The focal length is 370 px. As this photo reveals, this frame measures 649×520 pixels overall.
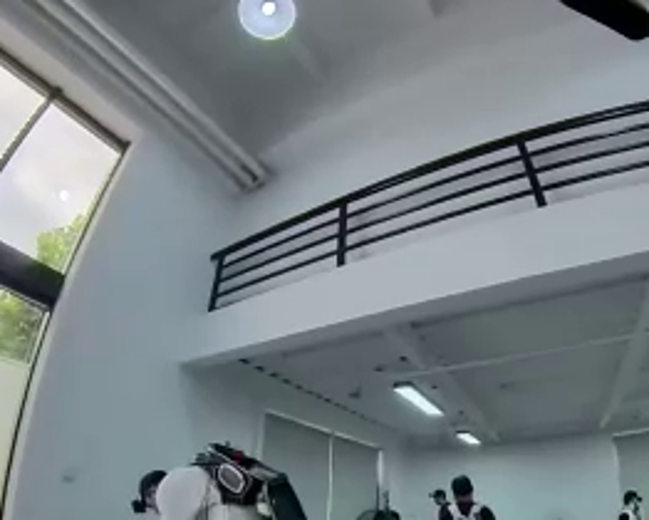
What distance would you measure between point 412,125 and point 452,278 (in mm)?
2031

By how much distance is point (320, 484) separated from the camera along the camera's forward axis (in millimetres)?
4547

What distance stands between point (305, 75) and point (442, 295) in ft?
12.352

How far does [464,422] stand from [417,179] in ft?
12.403

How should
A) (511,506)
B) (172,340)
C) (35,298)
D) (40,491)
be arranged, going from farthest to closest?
(511,506) → (172,340) → (35,298) → (40,491)

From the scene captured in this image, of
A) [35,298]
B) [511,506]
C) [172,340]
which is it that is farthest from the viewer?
[511,506]

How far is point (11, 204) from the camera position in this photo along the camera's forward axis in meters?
2.779

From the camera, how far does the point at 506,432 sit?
560.9 cm

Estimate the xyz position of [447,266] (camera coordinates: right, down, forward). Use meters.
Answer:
(0.762, 0.022, 2.283)

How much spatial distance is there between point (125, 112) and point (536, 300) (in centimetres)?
427.3

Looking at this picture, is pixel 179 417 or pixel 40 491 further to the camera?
pixel 179 417

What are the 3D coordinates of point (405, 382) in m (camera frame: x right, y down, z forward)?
(0.786, 1.175, 3.426)

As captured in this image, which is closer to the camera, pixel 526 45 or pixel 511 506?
pixel 526 45

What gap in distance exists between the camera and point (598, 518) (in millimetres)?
3981

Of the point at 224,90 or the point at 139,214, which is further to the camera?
the point at 224,90

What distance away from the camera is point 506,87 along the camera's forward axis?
3.238m

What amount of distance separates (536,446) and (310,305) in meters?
5.099

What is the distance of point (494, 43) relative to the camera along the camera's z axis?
345.3cm

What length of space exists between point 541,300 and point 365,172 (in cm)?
199.3

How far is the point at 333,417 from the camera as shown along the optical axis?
511.4 centimetres

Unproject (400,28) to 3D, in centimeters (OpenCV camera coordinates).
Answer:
(85.5, -281.9, 431.4)

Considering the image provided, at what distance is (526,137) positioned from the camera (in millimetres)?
2648

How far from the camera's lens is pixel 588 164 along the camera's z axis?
2335 millimetres
